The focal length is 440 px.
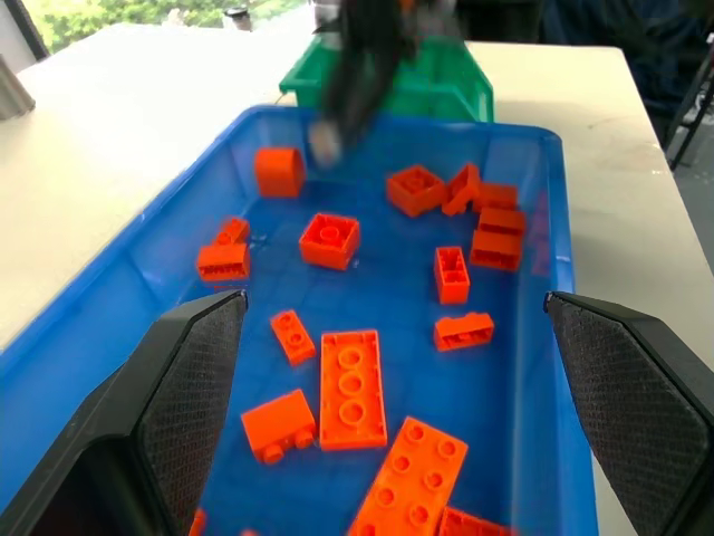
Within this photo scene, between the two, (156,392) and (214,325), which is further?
(214,325)

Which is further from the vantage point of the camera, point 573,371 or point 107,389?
point 573,371

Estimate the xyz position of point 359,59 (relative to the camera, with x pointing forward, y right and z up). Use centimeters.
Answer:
(21.8, 0.1, 10.7)

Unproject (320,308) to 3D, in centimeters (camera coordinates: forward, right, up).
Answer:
(25.8, -2.1, -2.1)

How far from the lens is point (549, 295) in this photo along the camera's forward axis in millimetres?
104

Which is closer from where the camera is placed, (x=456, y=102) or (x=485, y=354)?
(x=485, y=354)

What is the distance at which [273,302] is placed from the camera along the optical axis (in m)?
0.264

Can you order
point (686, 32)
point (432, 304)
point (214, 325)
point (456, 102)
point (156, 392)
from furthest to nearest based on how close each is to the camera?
point (686, 32)
point (456, 102)
point (432, 304)
point (214, 325)
point (156, 392)

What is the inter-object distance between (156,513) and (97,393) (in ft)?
0.062

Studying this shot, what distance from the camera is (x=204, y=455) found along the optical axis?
0.244 feet

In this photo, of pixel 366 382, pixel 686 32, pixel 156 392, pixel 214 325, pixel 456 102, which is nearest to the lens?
pixel 156 392

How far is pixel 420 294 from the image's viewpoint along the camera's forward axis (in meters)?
0.262

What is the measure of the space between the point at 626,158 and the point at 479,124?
7.06 inches

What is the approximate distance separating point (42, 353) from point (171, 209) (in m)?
0.103

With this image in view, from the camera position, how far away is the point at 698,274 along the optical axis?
0.282 meters

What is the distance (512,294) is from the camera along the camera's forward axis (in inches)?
10.09

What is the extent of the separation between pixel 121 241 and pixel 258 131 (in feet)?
0.497

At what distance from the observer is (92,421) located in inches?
2.27

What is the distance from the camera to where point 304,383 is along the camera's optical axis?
0.727 feet

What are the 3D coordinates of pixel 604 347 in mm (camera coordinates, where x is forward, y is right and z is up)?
(79, 45, -14)

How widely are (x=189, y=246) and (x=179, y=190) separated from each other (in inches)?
1.37

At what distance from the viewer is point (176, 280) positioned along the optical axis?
10.37 inches

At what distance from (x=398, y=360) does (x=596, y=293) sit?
0.436ft
